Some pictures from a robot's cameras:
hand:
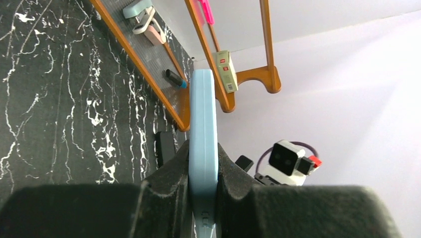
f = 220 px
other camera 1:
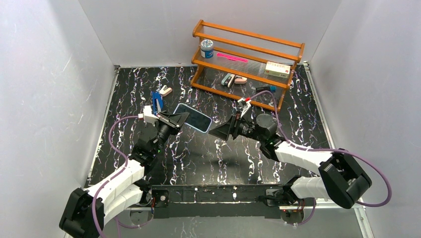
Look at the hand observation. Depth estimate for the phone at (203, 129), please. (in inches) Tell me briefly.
It's roughly 3.9 inches from the lens.

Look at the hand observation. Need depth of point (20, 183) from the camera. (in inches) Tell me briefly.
I'd say 8.4 inches.

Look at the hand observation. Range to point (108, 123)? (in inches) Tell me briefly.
14.0 inches, roughly.

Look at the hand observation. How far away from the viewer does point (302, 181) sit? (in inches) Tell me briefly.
I'd say 12.9 inches.

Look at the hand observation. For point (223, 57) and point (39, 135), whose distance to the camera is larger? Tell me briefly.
It's point (223, 57).

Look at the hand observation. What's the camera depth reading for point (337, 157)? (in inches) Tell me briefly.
I'd say 29.0 inches.

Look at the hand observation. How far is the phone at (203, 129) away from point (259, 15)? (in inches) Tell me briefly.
Close to 29.3 inches.

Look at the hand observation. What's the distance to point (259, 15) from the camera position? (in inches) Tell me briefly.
Around 28.9 inches.

